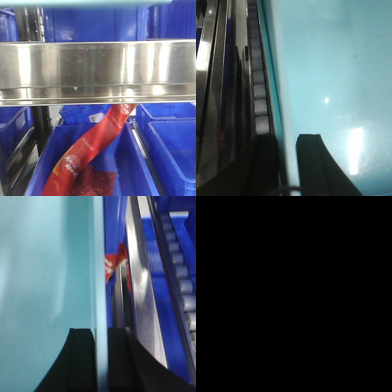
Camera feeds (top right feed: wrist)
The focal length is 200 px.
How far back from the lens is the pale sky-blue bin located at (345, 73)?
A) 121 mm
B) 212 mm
B
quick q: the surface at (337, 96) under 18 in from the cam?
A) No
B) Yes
B
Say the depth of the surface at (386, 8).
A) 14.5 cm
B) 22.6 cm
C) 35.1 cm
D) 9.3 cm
B
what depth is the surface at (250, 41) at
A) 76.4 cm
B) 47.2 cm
B
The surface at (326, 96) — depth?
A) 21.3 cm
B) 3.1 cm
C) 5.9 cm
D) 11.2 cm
A
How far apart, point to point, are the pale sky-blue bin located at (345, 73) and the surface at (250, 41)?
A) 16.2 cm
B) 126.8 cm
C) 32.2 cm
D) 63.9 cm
C
